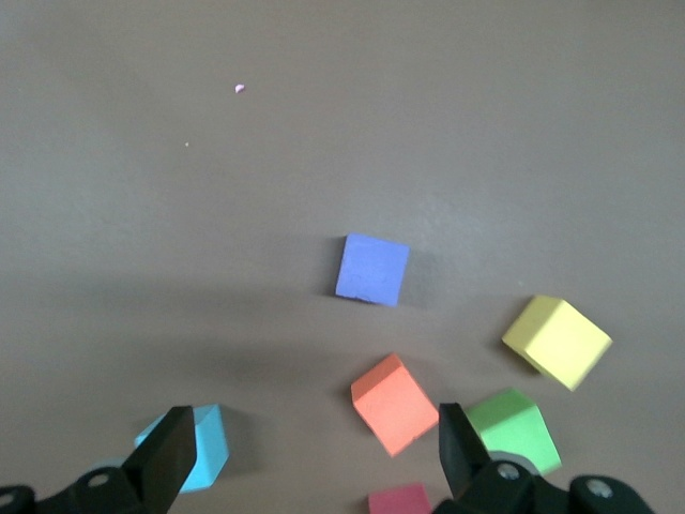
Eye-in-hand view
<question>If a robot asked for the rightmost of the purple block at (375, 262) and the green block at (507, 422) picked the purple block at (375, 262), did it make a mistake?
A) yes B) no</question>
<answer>A)</answer>
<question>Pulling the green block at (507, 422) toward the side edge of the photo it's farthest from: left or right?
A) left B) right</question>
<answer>A)</answer>
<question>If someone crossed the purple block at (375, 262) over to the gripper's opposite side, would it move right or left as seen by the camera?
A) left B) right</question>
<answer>A)</answer>
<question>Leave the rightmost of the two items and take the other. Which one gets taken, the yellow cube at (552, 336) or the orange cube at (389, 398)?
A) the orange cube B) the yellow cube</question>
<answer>A)</answer>
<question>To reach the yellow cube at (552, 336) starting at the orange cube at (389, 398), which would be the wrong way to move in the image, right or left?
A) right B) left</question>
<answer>B)</answer>
